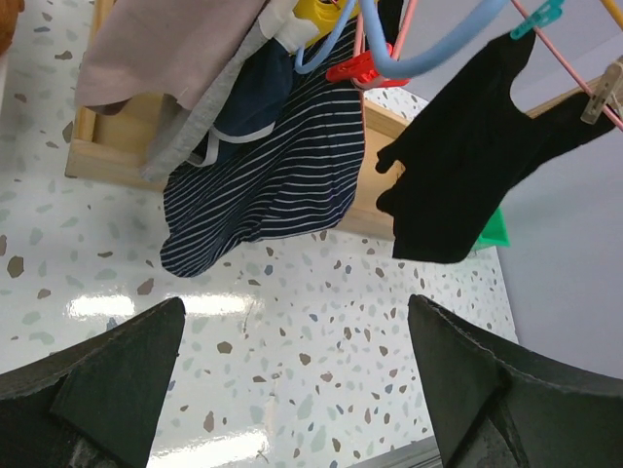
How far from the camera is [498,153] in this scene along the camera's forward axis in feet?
1.209

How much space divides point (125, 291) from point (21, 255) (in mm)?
96

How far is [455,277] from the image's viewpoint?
78.1 cm

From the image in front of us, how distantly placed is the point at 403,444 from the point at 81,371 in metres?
0.597

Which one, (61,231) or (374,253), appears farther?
(374,253)

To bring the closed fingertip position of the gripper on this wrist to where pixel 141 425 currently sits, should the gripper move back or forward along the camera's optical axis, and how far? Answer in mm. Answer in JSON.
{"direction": "back", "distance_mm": 41}

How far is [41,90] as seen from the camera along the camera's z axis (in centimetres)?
40.6

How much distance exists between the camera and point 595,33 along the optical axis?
2.508ft

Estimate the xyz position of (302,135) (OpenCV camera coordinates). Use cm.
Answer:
(-1.0, -6.6, 24.8)

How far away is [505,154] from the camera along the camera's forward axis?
1.198ft

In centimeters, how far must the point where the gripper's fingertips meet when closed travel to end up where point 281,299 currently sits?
37.3

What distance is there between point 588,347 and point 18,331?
0.937m

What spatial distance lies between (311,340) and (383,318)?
151 millimetres

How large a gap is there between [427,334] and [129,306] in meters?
0.365

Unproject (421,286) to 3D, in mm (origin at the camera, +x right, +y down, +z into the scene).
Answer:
(192, 91, 707)

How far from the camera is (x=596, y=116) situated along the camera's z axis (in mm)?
330

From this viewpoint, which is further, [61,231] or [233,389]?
[233,389]

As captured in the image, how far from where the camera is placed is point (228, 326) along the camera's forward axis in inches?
18.03

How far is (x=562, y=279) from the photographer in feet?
2.673

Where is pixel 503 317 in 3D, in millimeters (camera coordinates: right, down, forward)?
(423, 182, 857)

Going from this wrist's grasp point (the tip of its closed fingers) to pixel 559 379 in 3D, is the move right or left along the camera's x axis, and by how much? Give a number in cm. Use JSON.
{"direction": "right", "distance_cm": 5.1}

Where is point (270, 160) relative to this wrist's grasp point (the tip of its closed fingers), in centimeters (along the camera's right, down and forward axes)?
(-2.5, -7.7, 11.3)

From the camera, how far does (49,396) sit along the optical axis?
2.76 inches

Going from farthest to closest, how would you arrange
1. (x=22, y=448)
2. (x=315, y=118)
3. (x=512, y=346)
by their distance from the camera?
(x=315, y=118) → (x=512, y=346) → (x=22, y=448)

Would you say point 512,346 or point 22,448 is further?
point 512,346

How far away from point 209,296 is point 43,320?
164mm

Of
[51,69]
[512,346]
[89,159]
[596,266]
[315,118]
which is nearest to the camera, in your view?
[512,346]
